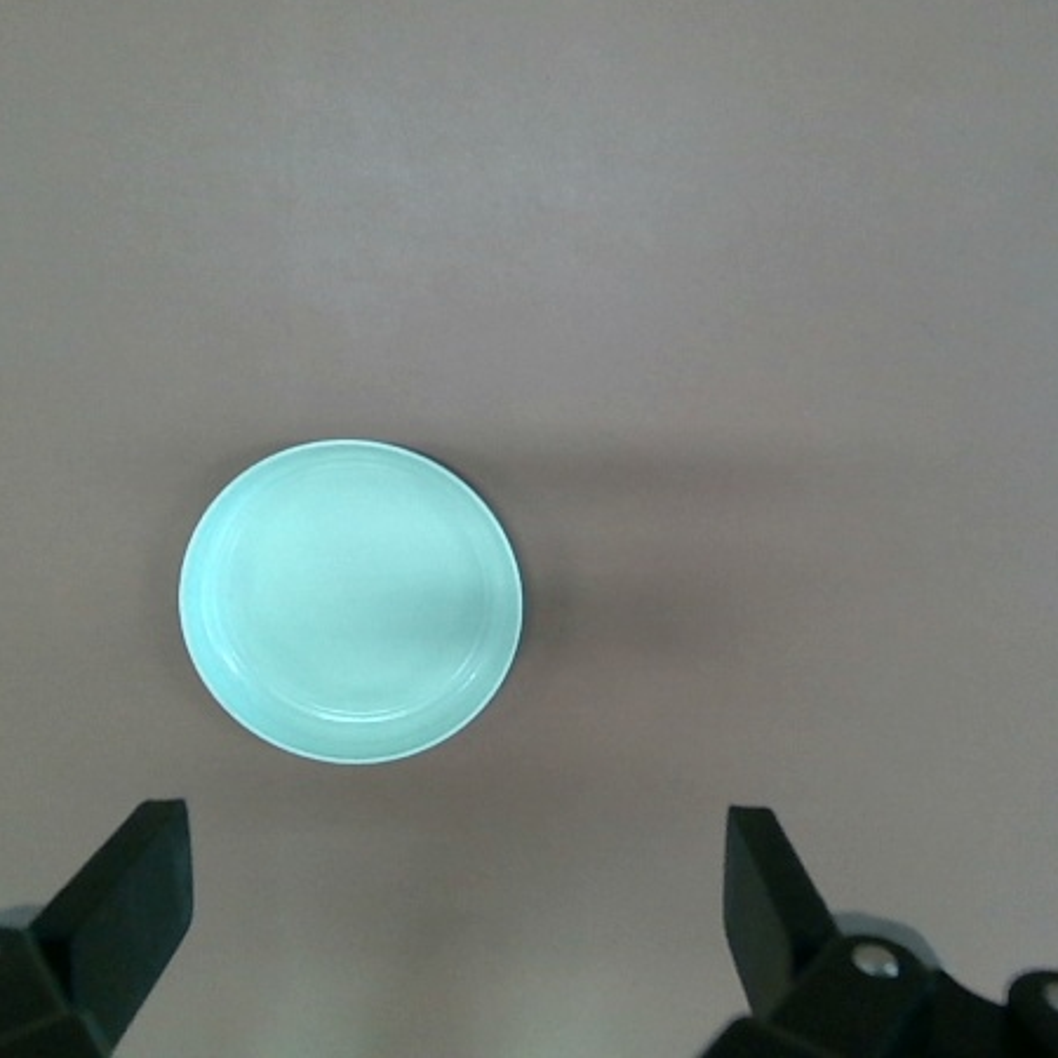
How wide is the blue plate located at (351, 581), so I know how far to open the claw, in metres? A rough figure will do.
0.20
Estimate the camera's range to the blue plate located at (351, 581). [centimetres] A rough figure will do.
55
